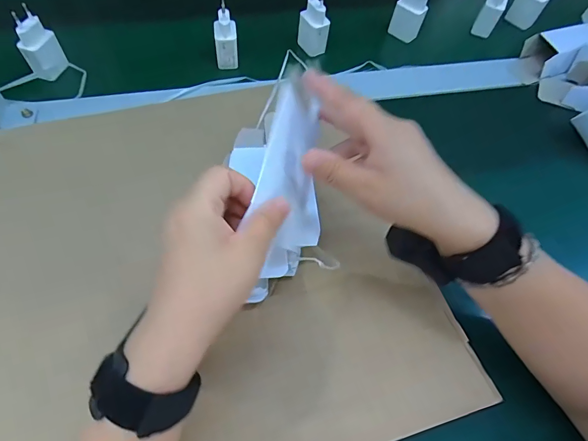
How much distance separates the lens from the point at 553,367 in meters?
0.281

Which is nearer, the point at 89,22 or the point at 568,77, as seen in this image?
the point at 568,77

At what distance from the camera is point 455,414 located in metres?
0.292

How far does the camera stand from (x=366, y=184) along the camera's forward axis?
0.241 metres

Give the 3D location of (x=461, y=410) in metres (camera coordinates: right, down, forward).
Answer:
(0.130, 0.148, 0.292)

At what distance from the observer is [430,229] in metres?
0.244

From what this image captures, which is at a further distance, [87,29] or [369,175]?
[87,29]

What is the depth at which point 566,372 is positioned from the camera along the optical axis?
276 millimetres

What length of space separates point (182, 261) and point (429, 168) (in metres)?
0.163

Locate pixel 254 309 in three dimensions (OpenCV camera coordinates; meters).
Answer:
(-0.036, 0.079, 0.326)

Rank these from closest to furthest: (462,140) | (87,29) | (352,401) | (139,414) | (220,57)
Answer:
(139,414) → (352,401) → (220,57) → (462,140) → (87,29)

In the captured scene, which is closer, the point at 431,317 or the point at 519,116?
the point at 431,317

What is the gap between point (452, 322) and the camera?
1.062 ft

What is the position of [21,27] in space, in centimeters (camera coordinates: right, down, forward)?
(-31.1, -21.9, 40.4)

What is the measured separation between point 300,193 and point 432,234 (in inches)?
4.05

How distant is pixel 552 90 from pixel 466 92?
4.64 inches

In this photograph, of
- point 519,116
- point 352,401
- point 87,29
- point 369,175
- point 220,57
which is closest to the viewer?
point 369,175

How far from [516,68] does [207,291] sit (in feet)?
1.790

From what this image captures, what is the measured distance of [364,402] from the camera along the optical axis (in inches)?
11.98

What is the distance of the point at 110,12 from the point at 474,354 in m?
0.864

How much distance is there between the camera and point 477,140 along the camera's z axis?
0.591 m

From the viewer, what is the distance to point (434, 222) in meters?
0.241

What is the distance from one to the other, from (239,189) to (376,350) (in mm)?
188
